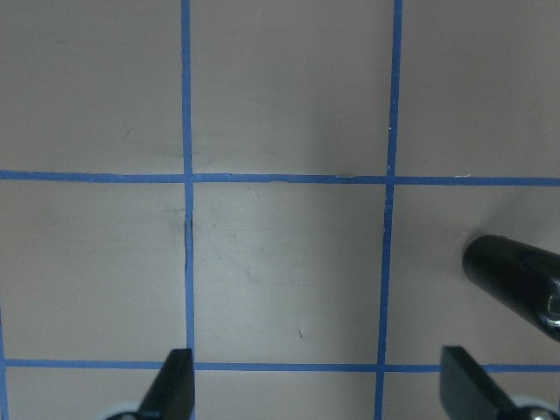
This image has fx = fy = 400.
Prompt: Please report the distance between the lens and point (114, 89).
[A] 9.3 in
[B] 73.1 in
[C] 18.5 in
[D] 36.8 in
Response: C

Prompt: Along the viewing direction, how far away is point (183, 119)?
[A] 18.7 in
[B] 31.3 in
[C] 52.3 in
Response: A

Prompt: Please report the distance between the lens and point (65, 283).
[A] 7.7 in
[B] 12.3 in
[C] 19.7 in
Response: C

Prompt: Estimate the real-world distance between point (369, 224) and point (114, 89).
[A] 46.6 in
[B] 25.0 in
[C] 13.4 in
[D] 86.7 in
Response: C

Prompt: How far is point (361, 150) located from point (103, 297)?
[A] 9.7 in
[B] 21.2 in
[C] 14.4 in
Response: C

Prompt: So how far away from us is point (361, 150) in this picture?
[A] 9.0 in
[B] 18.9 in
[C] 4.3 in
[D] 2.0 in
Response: B

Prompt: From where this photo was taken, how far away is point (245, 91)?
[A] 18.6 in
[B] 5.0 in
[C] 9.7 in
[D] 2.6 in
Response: A

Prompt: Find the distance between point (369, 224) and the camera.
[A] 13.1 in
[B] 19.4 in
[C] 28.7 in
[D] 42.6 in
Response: B

